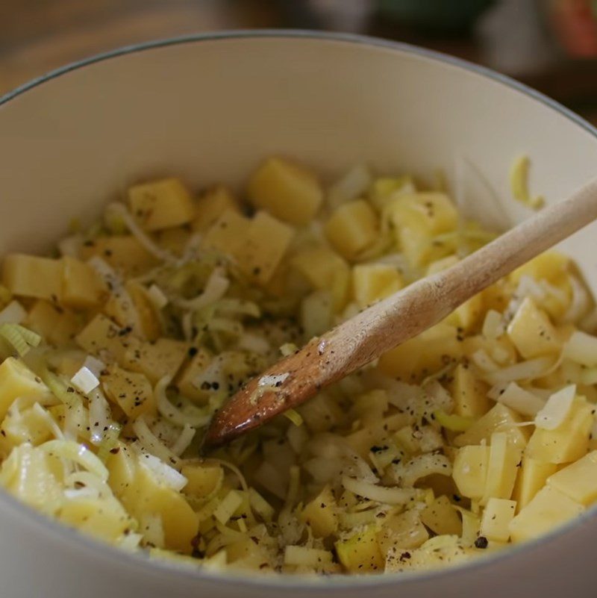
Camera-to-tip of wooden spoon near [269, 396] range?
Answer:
~45.8 centimetres
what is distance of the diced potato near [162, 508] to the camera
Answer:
~42.5 centimetres
